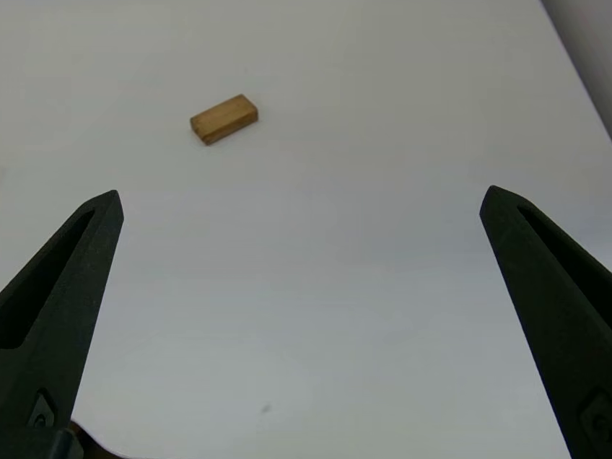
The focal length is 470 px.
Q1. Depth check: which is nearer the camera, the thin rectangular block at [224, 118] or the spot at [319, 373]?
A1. Closer: the spot at [319, 373]

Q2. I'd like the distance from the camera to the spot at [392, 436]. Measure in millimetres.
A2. That's 330 millimetres.

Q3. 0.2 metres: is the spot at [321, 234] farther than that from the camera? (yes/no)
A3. yes

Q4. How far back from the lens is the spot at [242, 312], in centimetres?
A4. I'd estimate 36.9 centimetres.

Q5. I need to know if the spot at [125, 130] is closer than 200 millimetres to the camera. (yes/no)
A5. no

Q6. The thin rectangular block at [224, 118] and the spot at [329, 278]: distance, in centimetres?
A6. Close to 18.5 centimetres.

